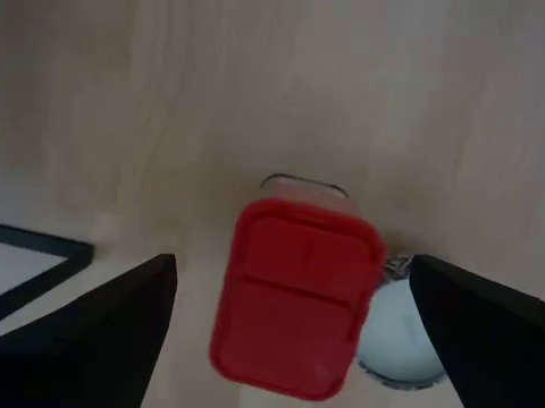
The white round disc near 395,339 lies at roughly 17.0 cm from the camera.
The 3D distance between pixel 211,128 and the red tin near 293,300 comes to 10.9 cm.
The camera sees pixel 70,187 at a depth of 20.0 cm.
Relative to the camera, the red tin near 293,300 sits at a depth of 11.3 cm.
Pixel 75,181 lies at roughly 19.9 cm from the camera.
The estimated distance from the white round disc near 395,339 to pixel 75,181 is 18.4 cm.
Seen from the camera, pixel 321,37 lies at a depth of 17.7 cm.
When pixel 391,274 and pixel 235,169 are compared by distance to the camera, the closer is pixel 391,274.
